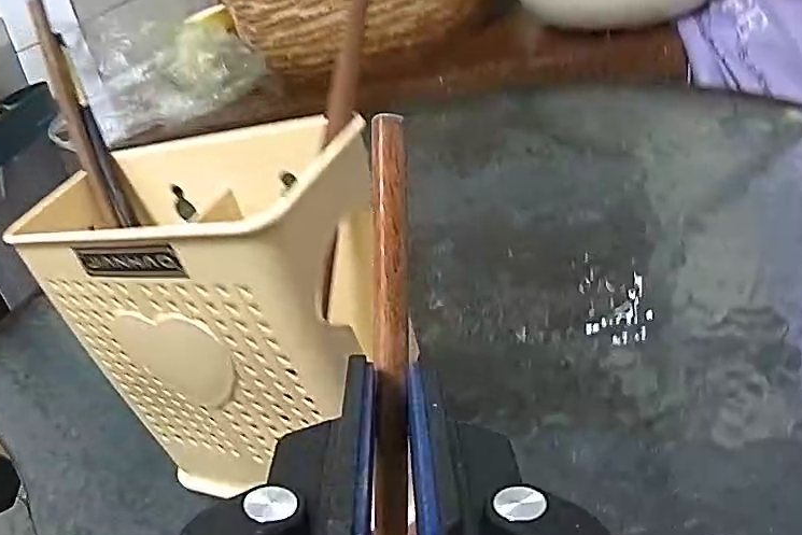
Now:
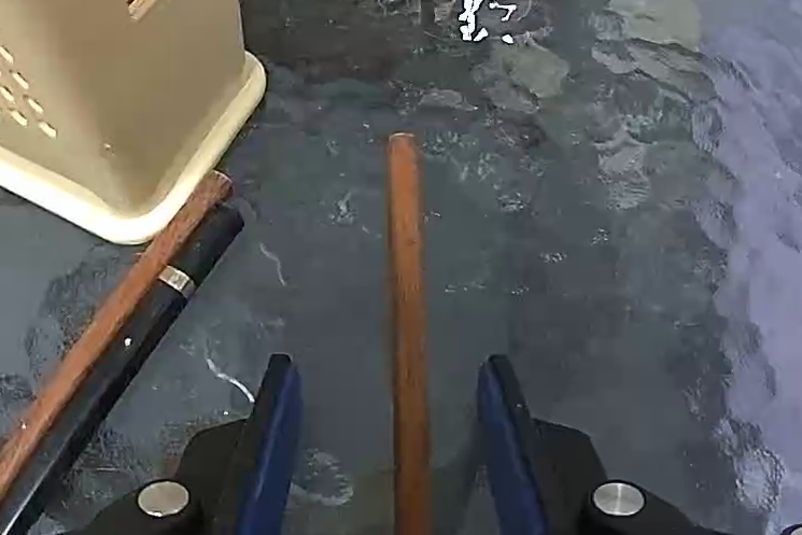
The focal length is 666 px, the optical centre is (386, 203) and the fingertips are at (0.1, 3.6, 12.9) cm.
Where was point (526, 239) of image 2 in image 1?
[670, 493]
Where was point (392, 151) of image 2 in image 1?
[538, 456]
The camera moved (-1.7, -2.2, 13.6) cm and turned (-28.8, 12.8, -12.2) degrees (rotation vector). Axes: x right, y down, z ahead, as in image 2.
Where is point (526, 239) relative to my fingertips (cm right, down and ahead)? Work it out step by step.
Match in image 1: (670, 493)
Lens distortion: too large to triangulate
Estimated depth ≈ 15.1 cm
Right of the camera = (x - centre x) * depth / focal length = (526 - 386) * 15.1 / 666 = 3.2 cm
Down from the camera = (y - centre y) * depth / focal length = (239 - 203) * 15.1 / 666 = 0.8 cm
From the fingertips = (right, down, depth) - fingertips = (3.2, 0.8, 15.1) - (0.1, 3.6, 12.9) = (3.1, -2.8, 2.2) cm
If I closed now, would that point be between the fingertips? no
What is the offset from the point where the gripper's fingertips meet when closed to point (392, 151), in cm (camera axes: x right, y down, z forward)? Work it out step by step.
Match in image 1: (538, 456)
Lens distortion: too large to triangulate
Estimated depth ≈ 16.4 cm
Right of the camera = (x - centre x) * depth / focal length = (392 - 386) * 16.4 / 666 = 0.1 cm
Down from the camera = (y - centre y) * depth / focal length = (151 - 203) * 16.4 / 666 = -1.3 cm
From the fingertips = (right, down, depth) - fingertips = (0.1, -1.3, 16.4) - (0.1, 3.6, 12.9) = (0.0, -4.9, 3.5) cm
If I closed now, would that point be between the fingertips? no
